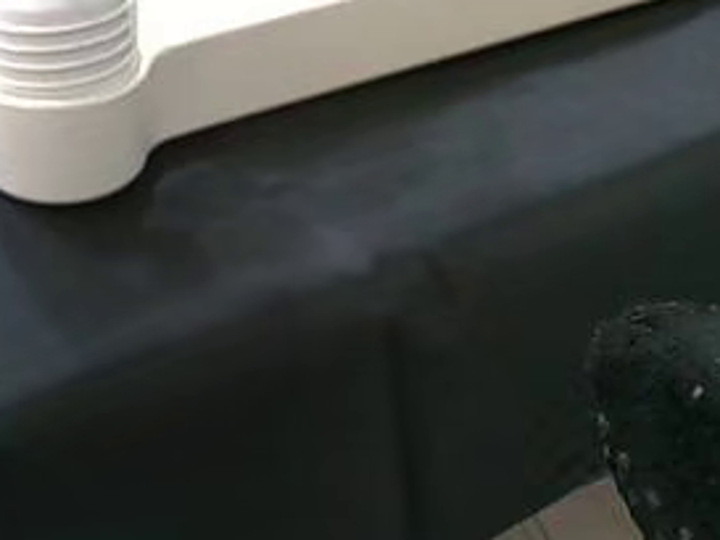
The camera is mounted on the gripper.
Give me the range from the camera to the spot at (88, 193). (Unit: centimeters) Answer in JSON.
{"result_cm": 28.7}
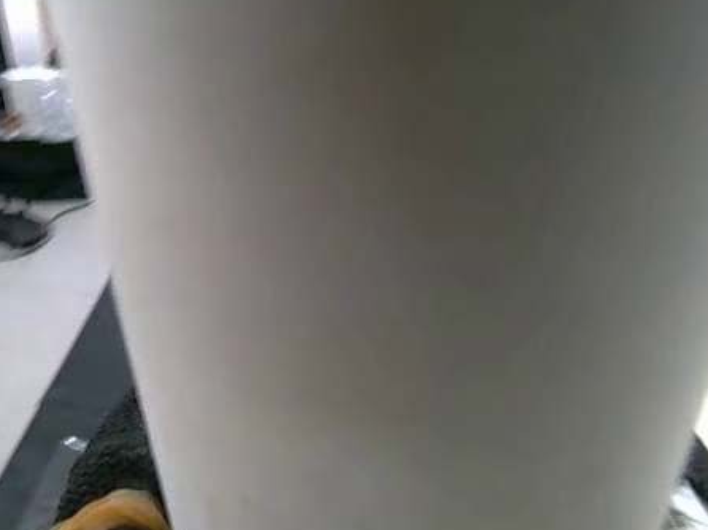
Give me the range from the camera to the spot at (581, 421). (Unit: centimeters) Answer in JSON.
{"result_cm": 5.7}
